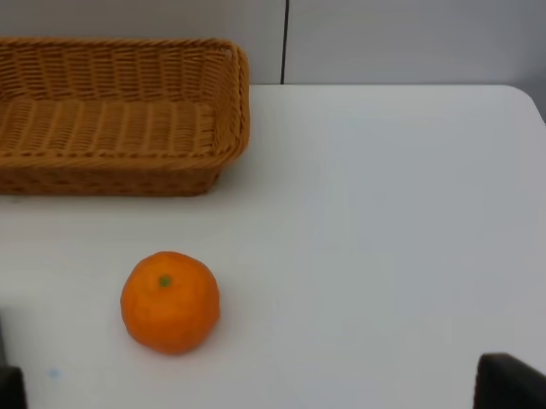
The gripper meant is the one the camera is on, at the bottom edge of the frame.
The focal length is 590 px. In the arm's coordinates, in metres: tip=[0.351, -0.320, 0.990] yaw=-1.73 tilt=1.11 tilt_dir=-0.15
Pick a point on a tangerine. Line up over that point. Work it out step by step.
Tangerine: pixel (171, 302)
Spot straight below the gripper: below the image
Gap right in the image ≈ -0.048 m
Gap up in the image ≈ 0.179 m
Image right, in the arm's axes = (cos(yaw), sin(yaw)) = (cos(-1.73), sin(-1.73)) = (-0.159, -0.987)
Image up, in the arm's axes = (-sin(yaw), cos(yaw)) = (0.987, -0.159)
Move = gap right × image right + gap up × image up = -0.048 × (-0.159, -0.987) + 0.179 × (0.987, -0.159) = (0.184, 0.019) m
New position = tip + move = (0.351, -0.320) + (0.184, 0.019) = (0.535, -0.301) m
Length of the move = √(0.184² + 0.019²) = 0.185 m
Lined up to begin with (within 0.02 m)? 0.185 ≥ 0.02, so no
